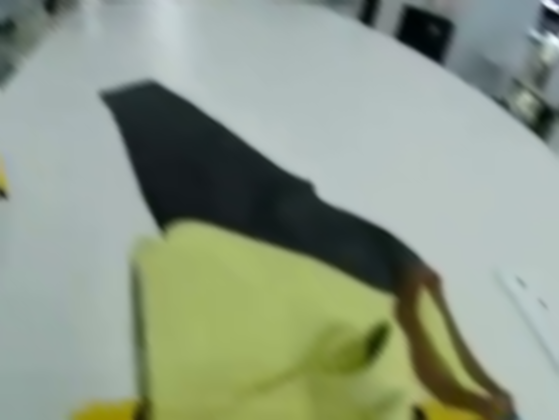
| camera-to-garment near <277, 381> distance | 18.2 centimeters |
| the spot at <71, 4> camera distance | 410.8 centimeters |
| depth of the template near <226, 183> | 31.7 centimeters |
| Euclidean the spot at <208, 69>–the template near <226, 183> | 33.3 centimeters |
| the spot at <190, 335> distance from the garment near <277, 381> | 5.9 centimeters |
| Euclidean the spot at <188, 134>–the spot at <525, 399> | 42.5 centimeters |
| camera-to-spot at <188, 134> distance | 37.3 centimeters |
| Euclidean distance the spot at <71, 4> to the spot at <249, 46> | 564.7 centimeters |
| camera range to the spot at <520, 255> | 33.5 centimeters |
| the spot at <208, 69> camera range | 55.4 centimeters |
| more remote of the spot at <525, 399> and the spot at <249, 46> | the spot at <249, 46> |
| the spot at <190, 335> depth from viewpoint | 19.2 centimeters |
